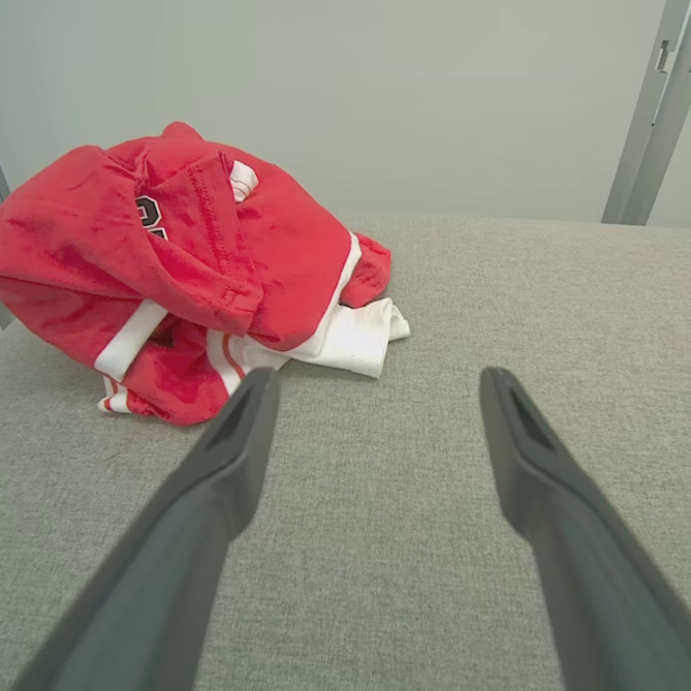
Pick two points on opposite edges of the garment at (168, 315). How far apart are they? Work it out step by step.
Actual size: about 18.9 cm
Edge pixels: (100, 405), (281, 169)
Apparent size = sqrt((281 - 100)^2 + (405 - 169)^2) = 297 px
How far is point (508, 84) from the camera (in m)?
0.684
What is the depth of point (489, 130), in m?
0.723
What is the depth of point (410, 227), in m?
0.465
